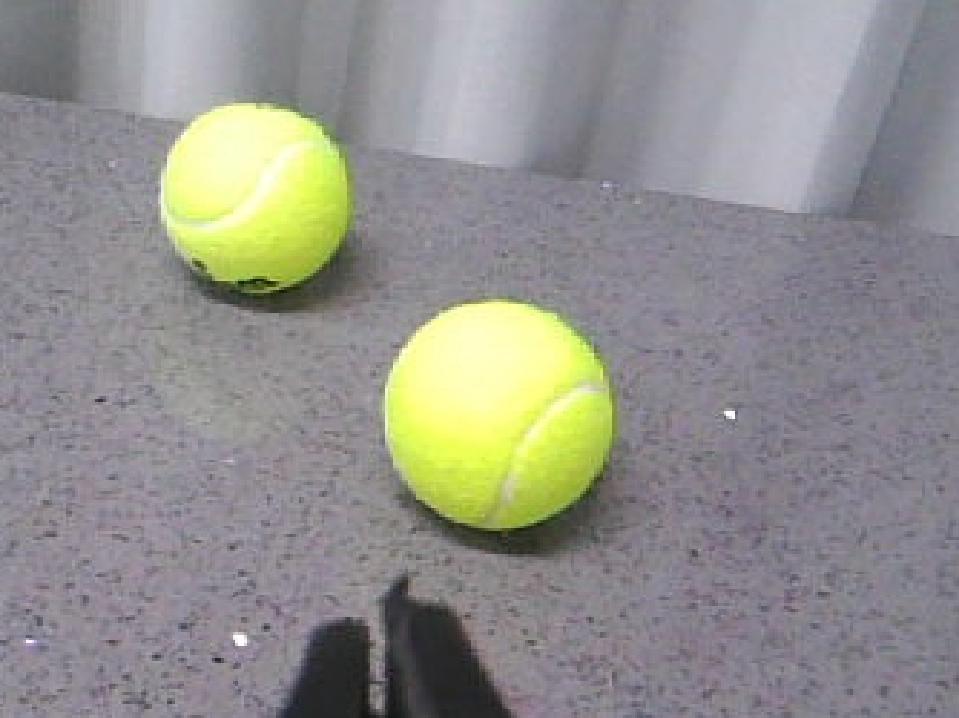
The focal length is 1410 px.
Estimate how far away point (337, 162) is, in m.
0.495
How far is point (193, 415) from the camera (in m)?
0.448
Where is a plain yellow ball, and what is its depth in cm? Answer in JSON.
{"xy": [495, 392], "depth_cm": 38.9}
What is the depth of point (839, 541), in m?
0.442
